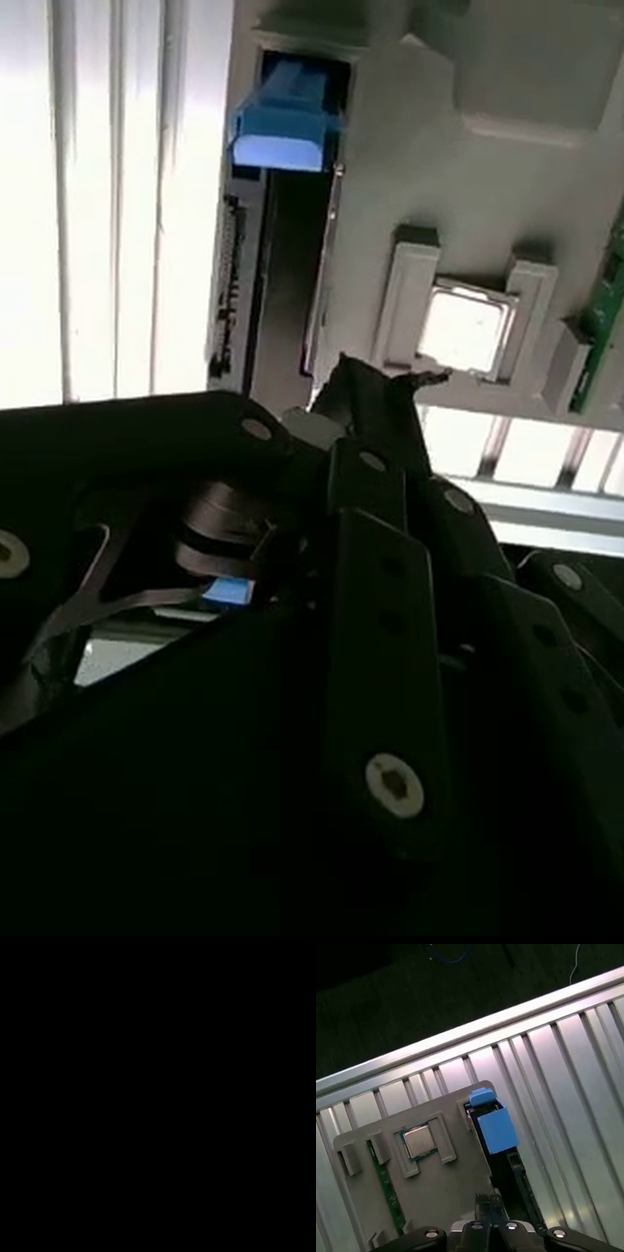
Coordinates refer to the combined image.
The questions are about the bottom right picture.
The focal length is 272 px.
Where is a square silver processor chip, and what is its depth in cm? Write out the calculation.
Location: (420, 1142)
Opposite edges: (414, 1128), (424, 1155)
Size in pixels = √((424 − 414)² + (1155 − 1128)²) = 29 px
Physical size ≈ 3.4 cm
Distance = focal length × physical size / size in pixels = 272 × 3.4 / 29 = 31.9 cm
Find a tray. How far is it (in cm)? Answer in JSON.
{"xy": [450, 1197], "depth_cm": 32.0}
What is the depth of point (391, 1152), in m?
0.32
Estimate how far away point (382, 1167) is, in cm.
30.9
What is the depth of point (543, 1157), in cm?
33.0
